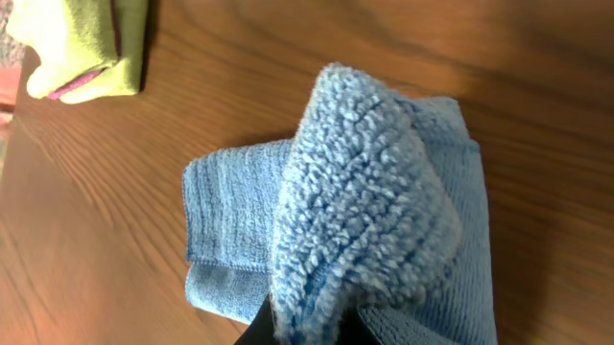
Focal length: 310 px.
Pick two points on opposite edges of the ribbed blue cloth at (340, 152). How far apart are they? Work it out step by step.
True size ≈ 5.9 cm
Endpoints: (340, 66), (340, 310)
Size in the image = 310 − 66 = 244 px
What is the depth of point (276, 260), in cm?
7.3
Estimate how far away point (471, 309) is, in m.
0.10
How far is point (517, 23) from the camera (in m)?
0.13
